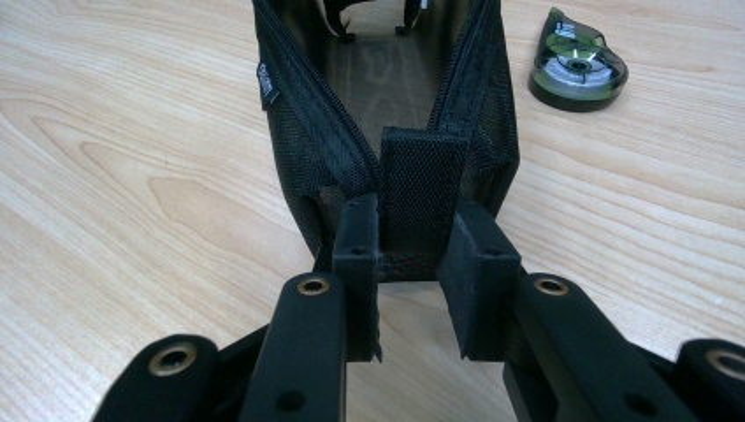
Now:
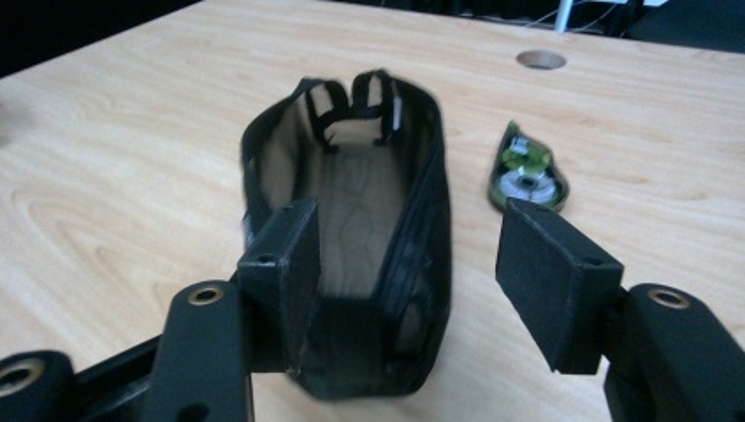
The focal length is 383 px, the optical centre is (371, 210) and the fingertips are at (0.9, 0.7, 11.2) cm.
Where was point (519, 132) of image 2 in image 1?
[564, 18]
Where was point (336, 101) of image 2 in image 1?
out of view
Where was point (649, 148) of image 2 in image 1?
[715, 36]
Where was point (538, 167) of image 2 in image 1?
[590, 51]
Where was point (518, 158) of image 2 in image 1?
[565, 42]
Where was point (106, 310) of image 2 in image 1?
[96, 205]
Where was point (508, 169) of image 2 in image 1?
[555, 53]
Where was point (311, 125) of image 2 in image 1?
[324, 4]
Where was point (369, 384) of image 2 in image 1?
[418, 260]
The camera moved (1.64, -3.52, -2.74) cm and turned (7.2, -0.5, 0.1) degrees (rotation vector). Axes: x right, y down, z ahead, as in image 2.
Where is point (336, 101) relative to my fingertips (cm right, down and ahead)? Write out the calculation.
Same point in image 1: out of view, so can't triangulate
Estimated depth ≈ 27.9 cm
Right of the camera = (x - centre x) × depth / focal length = (336 - 371) × 27.9 / 383 = -2.5 cm
Down from the camera = (y - centre y) × depth / focal length = (101 - 210) × 27.9 / 383 = -7.9 cm
Offset = (right, down, depth) - fingertips = (-2.5, -7.9, 27.9) - (0.9, 0.7, 11.2) = (-3.4, -8.6, 16.7) cm
Is that point where the fingertips would close? no
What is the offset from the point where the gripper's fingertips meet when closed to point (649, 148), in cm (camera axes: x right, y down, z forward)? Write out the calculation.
Same point in image 1: (715, 36)
Lens distortion: small
Without the rotation = (715, 36) rotated by (-7.2, 0.5, -0.1) degrees = (704, 90)
Shift in y = 90 - 148 = -58 px
Pixels from centre = 90 - 210 = -120 px
Depth = (focal length × move down - pixels from centre × move ahead) / shift = (383 × (-3.52) - (-120) × (-2.74)) / (-58) = (-1348.16 - 328.8) / (-58) = -1676.96 / (-58) = 28.9 cm
Right of the camera = (x - centre x) × depth / focal length = (649 - 371) × 28.9 / 383 = 21.0 cm
Down from the camera = (y - centre y) × depth / focal length = (148 - 210) × 28.9 / 383 = -4.7 cm
Offset = (right, down, depth) - fingertips = (21.0, -4.7, 28.9) - (0.9, 0.7, 11.2) = (20.1, -5.4, 17.7) cm
Is that point where the fingertips would close? no
